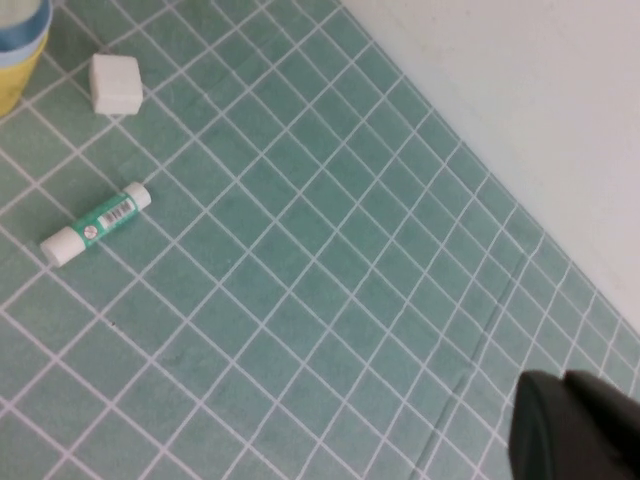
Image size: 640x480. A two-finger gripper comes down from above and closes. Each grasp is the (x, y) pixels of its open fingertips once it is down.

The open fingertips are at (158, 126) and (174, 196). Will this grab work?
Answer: No

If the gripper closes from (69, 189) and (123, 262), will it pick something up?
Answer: Yes

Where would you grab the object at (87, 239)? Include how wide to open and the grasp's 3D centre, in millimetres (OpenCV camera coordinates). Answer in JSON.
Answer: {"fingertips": [[78, 204], [116, 247]], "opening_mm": 41, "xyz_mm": [-156, -17, 441]}

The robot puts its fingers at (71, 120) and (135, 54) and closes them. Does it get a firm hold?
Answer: Yes

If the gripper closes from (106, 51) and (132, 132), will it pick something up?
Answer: Yes

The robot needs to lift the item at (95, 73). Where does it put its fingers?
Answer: [[73, 88], [147, 93]]

